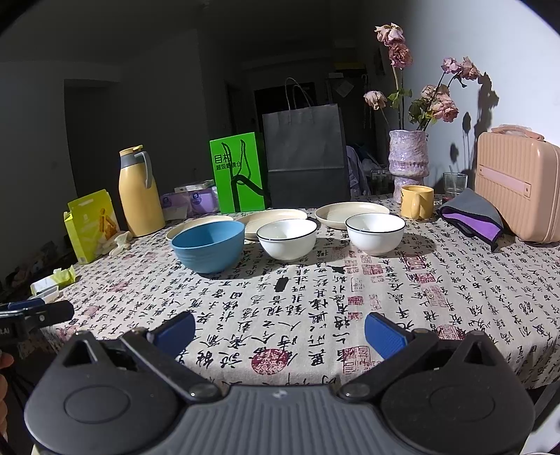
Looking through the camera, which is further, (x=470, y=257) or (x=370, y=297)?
(x=470, y=257)

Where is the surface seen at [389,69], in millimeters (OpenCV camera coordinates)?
(965, -1625, 1727)

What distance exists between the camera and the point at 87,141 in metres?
2.904

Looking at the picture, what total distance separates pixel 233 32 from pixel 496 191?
3917 millimetres

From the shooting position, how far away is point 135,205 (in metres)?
0.797

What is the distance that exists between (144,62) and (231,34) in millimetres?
1317

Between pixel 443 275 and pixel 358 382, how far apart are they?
0.407 meters

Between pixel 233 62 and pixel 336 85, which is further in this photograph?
pixel 233 62

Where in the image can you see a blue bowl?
[208, 246]

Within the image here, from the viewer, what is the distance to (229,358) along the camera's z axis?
0.945 ft

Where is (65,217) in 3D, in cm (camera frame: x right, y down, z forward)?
(-68.4, -11.1, 61.2)

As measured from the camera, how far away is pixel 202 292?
439mm

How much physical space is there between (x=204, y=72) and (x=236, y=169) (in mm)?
2772

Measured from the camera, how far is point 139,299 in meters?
0.438

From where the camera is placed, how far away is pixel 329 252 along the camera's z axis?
0.526 m

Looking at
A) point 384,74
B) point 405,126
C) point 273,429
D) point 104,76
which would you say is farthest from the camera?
point 104,76

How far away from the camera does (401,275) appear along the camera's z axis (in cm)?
40.6

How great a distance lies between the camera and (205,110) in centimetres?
278.4
